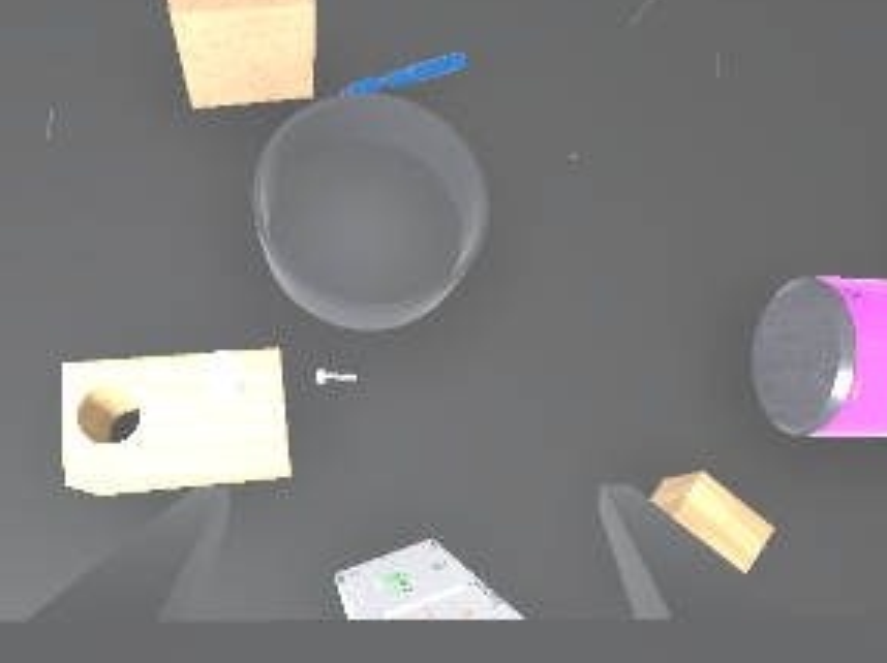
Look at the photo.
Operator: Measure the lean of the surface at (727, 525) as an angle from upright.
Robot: 90 degrees
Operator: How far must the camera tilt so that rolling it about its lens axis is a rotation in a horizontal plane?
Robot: 19 degrees
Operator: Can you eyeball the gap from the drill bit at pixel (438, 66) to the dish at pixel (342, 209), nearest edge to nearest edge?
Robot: 2 cm
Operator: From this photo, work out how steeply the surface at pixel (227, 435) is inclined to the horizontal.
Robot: 0 degrees
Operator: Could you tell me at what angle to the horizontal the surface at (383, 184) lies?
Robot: 0 degrees
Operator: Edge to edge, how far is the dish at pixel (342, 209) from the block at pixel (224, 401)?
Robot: 3 cm
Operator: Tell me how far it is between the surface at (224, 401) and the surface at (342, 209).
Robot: 13 cm
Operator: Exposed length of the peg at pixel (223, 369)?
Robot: 2 cm
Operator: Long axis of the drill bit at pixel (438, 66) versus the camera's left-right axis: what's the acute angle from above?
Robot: 23 degrees
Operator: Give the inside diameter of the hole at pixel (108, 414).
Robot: 2 cm
